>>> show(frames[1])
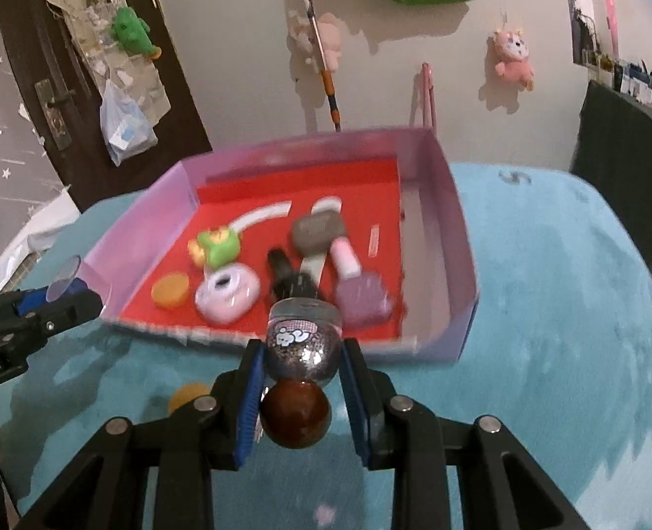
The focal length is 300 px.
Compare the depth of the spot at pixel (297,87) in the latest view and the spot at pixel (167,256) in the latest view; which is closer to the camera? Looking at the spot at pixel (297,87) in the latest view and the spot at pixel (167,256) in the latest view, the camera sits closer to the spot at pixel (167,256) in the latest view.
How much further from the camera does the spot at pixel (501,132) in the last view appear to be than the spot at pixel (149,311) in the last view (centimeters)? The depth of the spot at pixel (501,132) in the last view exceeds that of the spot at pixel (149,311) in the last view by 80.0 cm.
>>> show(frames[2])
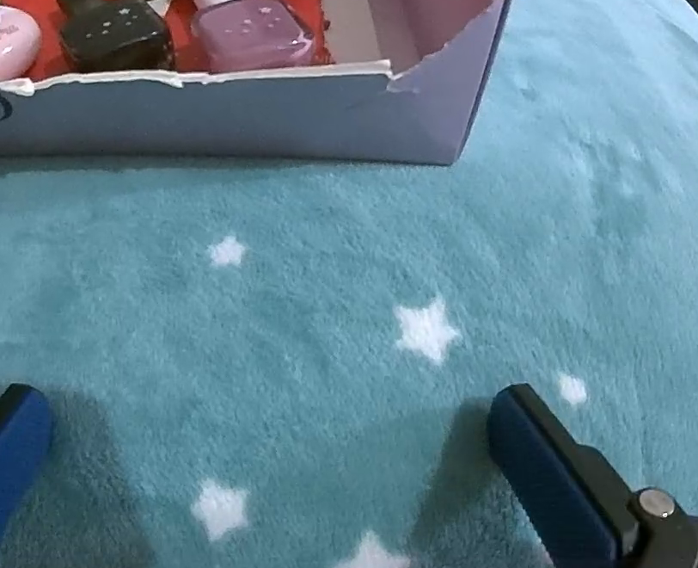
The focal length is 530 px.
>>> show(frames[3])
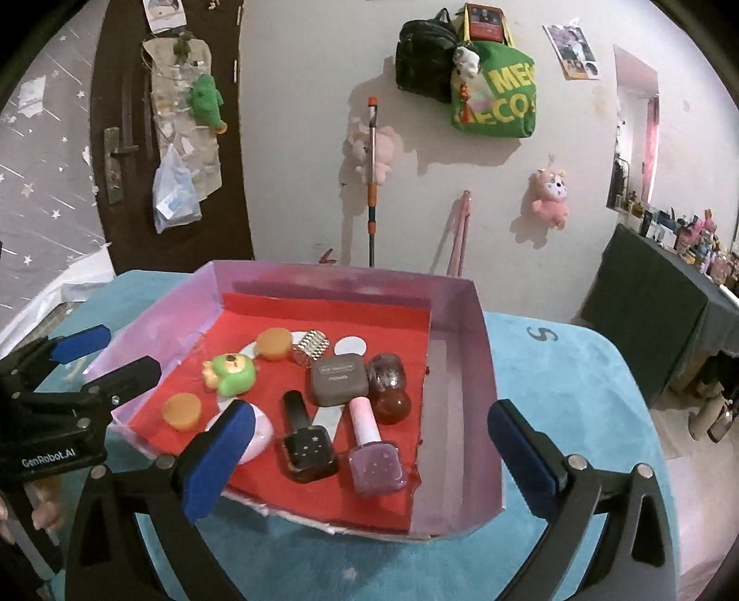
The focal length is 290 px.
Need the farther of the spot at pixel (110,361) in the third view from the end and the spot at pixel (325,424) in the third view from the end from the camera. As for the spot at pixel (110,361) in the third view from the end and the spot at pixel (325,424) in the third view from the end, the farther away is the spot at pixel (110,361) in the third view from the end.
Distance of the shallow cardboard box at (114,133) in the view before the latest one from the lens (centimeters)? The distance between the lens and the shallow cardboard box at (114,133) in the view before the latest one is 12.9 cm.
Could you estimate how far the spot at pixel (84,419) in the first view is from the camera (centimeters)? Measured from the camera, the spot at pixel (84,419) in the first view is 17.0 cm away.
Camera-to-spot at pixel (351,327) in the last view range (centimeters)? From where the picture was taken, the spot at pixel (351,327) in the last view is about 30.4 cm away.
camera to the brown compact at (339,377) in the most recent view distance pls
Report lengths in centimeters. The distance from the camera to the brown compact at (339,377) in the most recent view is 23.0 cm.
